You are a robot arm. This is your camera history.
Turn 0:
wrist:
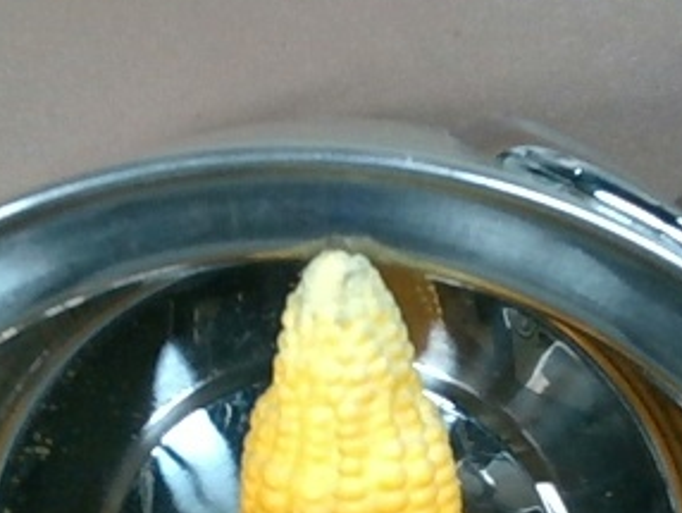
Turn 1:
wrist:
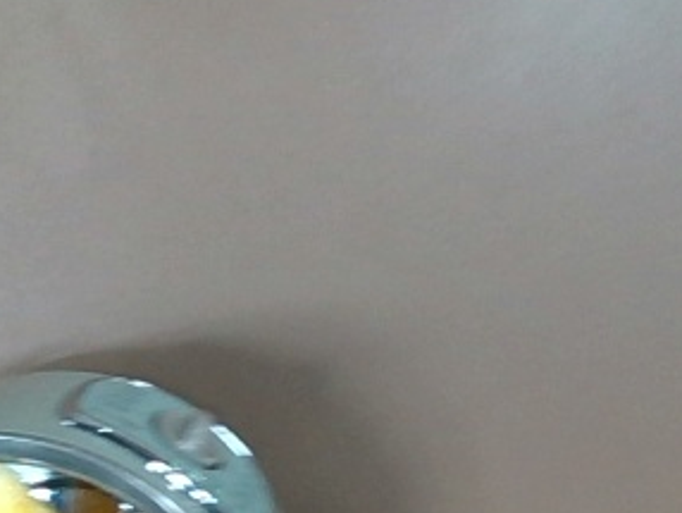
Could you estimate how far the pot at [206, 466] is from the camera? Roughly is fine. 17 inches
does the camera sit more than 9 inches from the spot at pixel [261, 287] yes
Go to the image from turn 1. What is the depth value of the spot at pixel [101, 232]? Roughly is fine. 21 inches
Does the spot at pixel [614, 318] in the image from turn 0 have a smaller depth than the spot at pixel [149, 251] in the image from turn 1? yes
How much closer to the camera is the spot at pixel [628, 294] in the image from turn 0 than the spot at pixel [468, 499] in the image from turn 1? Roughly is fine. 16 inches
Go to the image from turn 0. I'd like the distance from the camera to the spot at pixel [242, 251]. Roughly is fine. 6 inches
